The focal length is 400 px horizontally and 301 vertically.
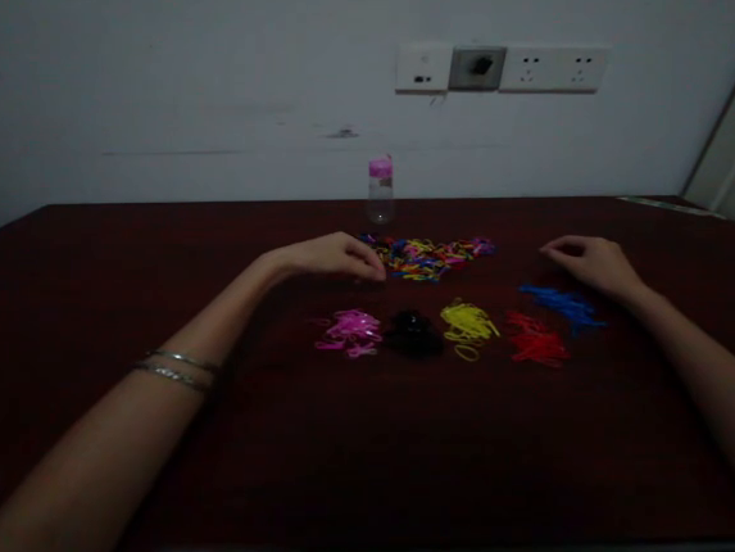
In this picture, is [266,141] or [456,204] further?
[456,204]

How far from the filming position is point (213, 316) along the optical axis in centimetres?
33.1

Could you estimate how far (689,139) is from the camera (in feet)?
2.186

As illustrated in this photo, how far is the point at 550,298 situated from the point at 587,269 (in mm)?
58

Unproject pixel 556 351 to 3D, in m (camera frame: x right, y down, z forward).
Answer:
(0.174, 0.087, 0.400)

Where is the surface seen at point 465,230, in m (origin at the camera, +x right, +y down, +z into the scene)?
(0.200, -0.124, 0.811)

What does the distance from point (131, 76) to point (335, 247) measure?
52.4 centimetres

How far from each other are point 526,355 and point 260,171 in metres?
0.558

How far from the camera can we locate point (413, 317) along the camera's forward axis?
43.5 centimetres

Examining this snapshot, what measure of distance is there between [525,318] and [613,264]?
4.73 inches

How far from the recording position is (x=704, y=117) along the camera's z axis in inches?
24.79

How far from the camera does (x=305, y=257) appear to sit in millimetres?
382

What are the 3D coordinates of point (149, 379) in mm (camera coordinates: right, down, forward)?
(-144, 87, 289)

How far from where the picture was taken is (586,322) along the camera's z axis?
1.408 ft

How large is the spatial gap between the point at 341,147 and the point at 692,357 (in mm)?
575

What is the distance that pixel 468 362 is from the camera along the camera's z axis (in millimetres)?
401

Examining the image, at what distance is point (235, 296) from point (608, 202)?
73.0cm

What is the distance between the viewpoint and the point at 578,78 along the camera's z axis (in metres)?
0.567

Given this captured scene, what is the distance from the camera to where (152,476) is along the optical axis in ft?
0.953
